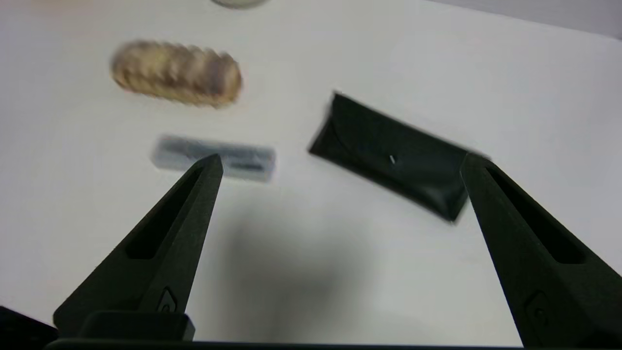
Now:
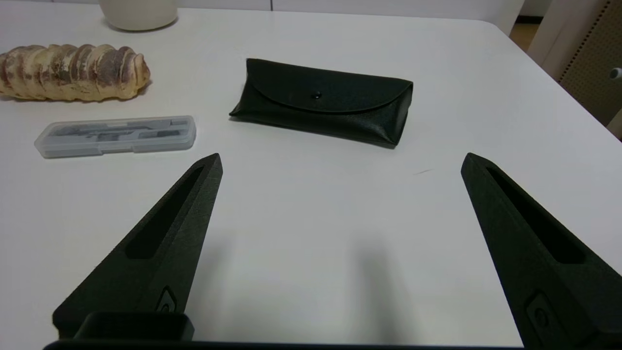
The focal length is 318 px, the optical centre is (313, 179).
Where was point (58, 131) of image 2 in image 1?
[165, 144]
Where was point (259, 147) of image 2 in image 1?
[328, 193]
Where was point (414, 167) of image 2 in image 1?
[465, 252]
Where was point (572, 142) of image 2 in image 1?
out of view
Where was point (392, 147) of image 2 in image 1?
[451, 224]
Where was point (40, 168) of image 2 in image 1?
[151, 179]
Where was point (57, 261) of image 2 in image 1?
hidden
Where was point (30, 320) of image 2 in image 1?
hidden
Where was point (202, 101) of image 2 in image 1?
[285, 121]
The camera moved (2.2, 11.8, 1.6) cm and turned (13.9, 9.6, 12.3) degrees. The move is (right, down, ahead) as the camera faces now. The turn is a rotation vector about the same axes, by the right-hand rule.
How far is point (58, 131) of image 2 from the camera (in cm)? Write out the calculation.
Same point in image 1: (165, 144)
Lens distortion: small
Corrected for the turn = (165, 144) rotated by (-13.9, -9.6, -12.3) degrees = (95, 264)
Parallax in y = 264 − 131 = 133 px
Pixels from centre = 264 − 179 = 85 px
Depth = (focal length × move down − pixels from centre × move ahead) / parallax = (318 × 11.8 − 85 × 1.6) / 133 = (3752.4 − 136) / 133 = 3616.4 / 133 = 27.2 cm
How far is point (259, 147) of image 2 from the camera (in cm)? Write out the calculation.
Same point in image 1: (328, 193)
Lens distortion: small
Corrected for the turn = (328, 193) rotated by (-13.9, -9.6, -12.3) degrees = (286, 275)
Parallax in y = 275 − 147 = 128 px
Pixels from centre = 275 − 179 = 96 px
Depth = (focal length × move down − pixels from centre × move ahead) / parallax = (318 × 11.8 − 96 × 1.6) / 128 = (3752.4 − 153.6) / 128 = 3598.8 / 128 = 28.1 cm
